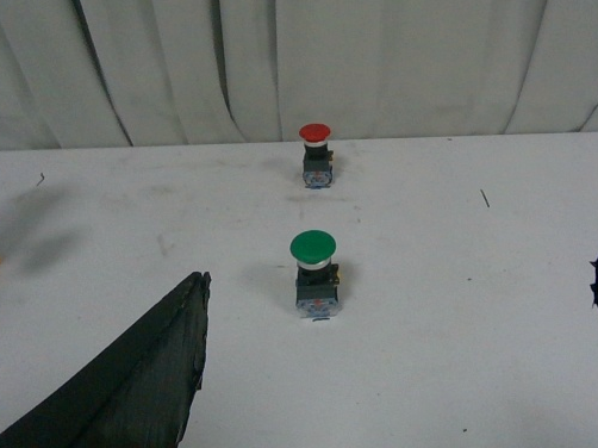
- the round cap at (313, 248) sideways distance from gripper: left 3.5cm
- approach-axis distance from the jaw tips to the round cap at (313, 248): 23.0cm
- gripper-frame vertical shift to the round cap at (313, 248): down 18.4cm
